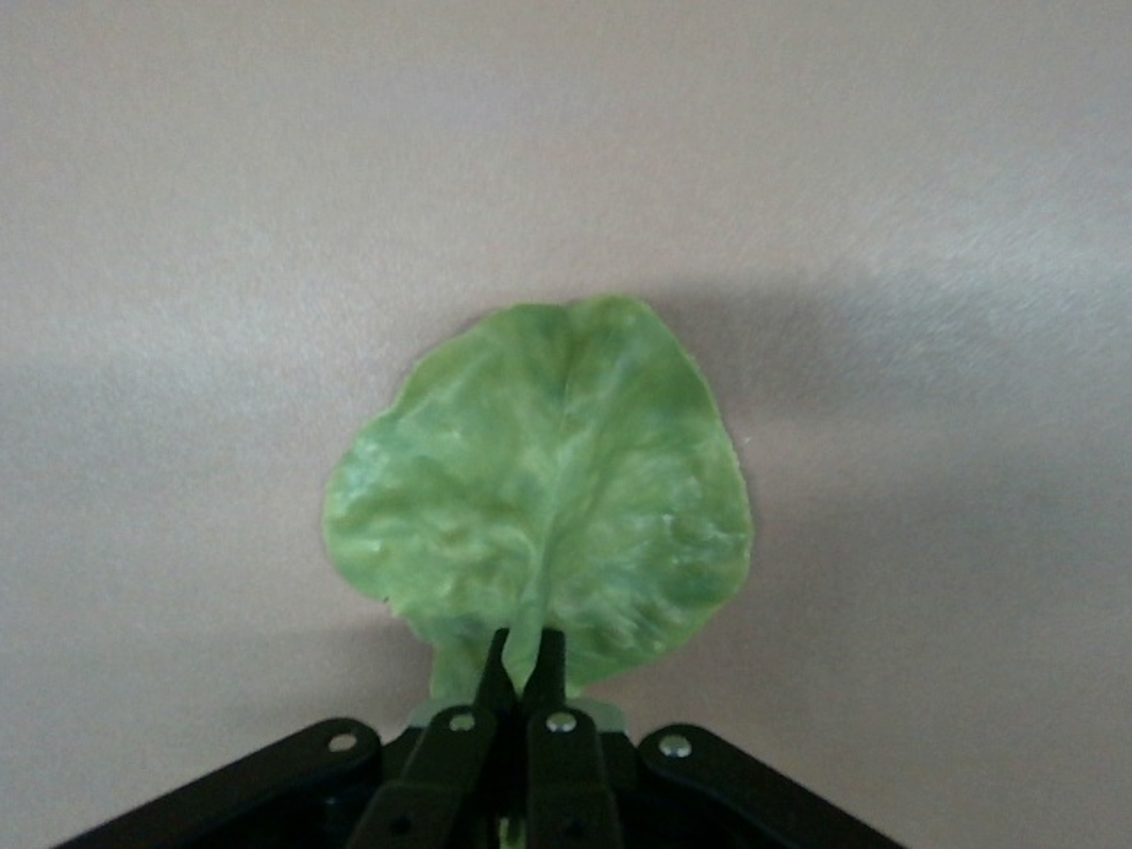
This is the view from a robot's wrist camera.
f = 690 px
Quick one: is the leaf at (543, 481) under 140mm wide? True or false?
true
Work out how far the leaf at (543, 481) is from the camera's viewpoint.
151mm
